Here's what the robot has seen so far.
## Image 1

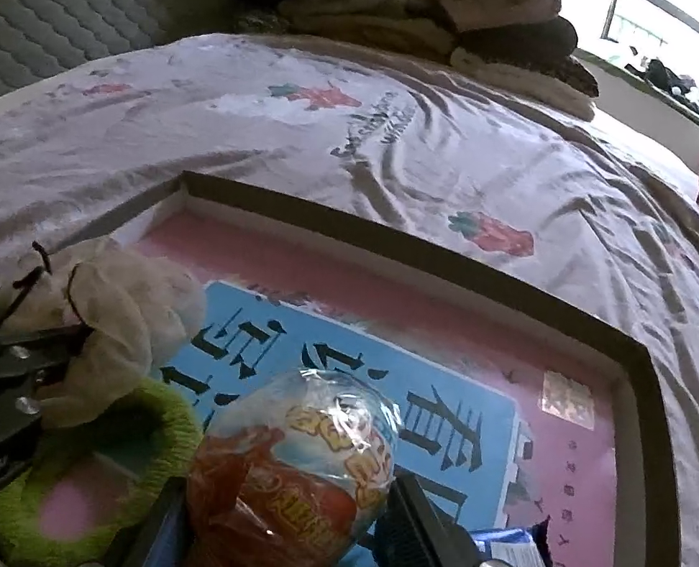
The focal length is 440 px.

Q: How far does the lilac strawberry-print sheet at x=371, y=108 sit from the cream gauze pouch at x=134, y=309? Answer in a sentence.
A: The distance of the cream gauze pouch at x=134, y=309 from the lilac strawberry-print sheet at x=371, y=108 is about 43.5 centimeters.
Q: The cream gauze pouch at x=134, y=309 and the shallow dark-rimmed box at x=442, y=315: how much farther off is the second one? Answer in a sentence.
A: How much farther the shallow dark-rimmed box at x=442, y=315 is than the cream gauze pouch at x=134, y=309 from the camera: 10.1 centimeters.
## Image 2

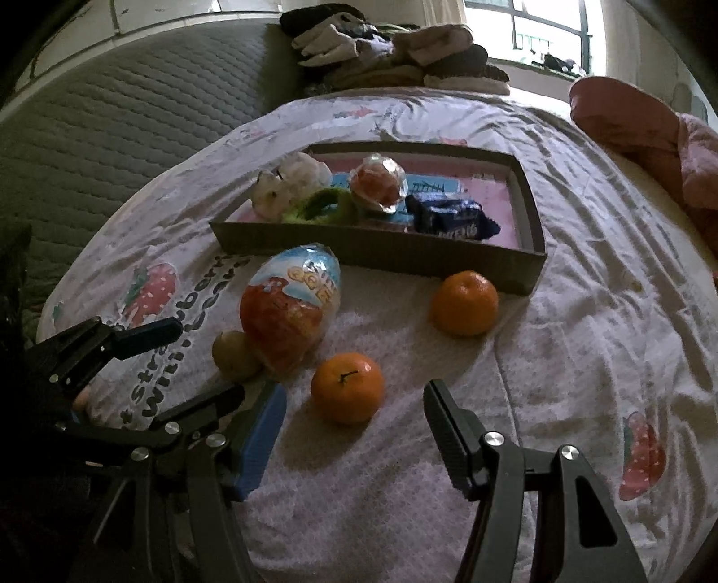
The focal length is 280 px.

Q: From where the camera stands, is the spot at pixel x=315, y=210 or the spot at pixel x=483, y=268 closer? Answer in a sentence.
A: When the spot at pixel x=315, y=210 and the spot at pixel x=483, y=268 are compared by distance to the camera, the closer is the spot at pixel x=483, y=268.
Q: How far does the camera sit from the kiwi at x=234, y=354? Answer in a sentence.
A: The distance from the camera to the kiwi at x=234, y=354 is 15.0 centimeters.
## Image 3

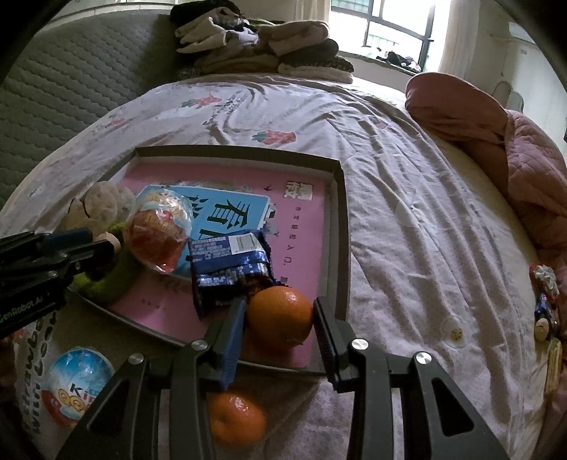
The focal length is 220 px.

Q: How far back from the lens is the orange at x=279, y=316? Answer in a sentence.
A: Judging by eye, the orange at x=279, y=316 is 9.9 centimeters from the camera.
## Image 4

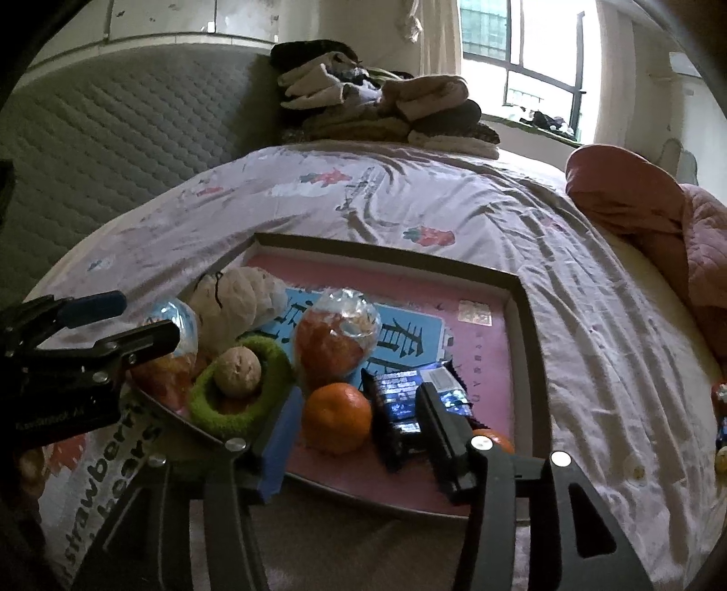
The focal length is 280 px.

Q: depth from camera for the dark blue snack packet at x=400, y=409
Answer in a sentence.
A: Judging by eye, the dark blue snack packet at x=400, y=409 is 14.1 centimeters from the camera.
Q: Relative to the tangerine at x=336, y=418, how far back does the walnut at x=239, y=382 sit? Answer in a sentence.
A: With the tangerine at x=336, y=418 set to zero depth, the walnut at x=239, y=382 sits at 2.2 centimeters.
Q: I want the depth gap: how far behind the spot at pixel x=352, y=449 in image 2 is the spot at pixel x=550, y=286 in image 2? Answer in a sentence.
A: Along the optical axis, the spot at pixel x=550, y=286 in image 2 is offset behind the spot at pixel x=352, y=449 in image 2 by 3.7 centimeters.
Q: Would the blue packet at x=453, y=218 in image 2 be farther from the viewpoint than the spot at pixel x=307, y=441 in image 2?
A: yep
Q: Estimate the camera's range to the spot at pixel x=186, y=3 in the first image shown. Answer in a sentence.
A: Looking through the camera, the spot at pixel x=186, y=3 in the first image shown is about 90.2 centimeters away.
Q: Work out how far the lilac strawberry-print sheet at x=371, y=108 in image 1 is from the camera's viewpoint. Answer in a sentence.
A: Relative to the camera, the lilac strawberry-print sheet at x=371, y=108 in image 1 sits at a depth of 49.6 centimeters.
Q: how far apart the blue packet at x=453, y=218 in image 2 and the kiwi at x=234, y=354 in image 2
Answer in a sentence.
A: The direct distance between the blue packet at x=453, y=218 in image 2 and the kiwi at x=234, y=354 in image 2 works out to 17.9 centimeters.
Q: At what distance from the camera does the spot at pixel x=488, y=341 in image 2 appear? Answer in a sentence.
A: Looking through the camera, the spot at pixel x=488, y=341 in image 2 is about 15.2 centimeters away.
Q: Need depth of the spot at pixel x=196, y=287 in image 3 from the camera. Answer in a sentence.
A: The depth of the spot at pixel x=196, y=287 in image 3 is 12.5 centimeters.
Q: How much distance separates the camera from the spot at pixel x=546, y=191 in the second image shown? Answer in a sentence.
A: The spot at pixel x=546, y=191 in the second image shown is at a depth of 25.9 centimeters.
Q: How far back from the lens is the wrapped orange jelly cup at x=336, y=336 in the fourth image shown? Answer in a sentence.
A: The depth of the wrapped orange jelly cup at x=336, y=336 in the fourth image shown is 15.9 centimeters.
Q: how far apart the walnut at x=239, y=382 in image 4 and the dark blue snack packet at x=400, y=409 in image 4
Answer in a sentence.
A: The distance of the walnut at x=239, y=382 in image 4 from the dark blue snack packet at x=400, y=409 in image 4 is about 9.8 centimeters.
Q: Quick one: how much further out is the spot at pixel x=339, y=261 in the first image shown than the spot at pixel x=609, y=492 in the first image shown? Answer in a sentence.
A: With the spot at pixel x=609, y=492 in the first image shown set to zero depth, the spot at pixel x=339, y=261 in the first image shown sits at 9.2 centimeters.
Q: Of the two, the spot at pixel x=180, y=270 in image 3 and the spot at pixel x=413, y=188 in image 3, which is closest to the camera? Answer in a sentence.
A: Looking at the spot at pixel x=180, y=270 in image 3 and the spot at pixel x=413, y=188 in image 3, what sits nearer the lens is the spot at pixel x=180, y=270 in image 3.
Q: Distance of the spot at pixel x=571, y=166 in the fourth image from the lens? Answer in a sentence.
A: Judging by eye, the spot at pixel x=571, y=166 in the fourth image is 54.4 centimeters from the camera.
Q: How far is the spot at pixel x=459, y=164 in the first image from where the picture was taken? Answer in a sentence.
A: The image puts the spot at pixel x=459, y=164 in the first image at a depth of 41.6 centimeters.
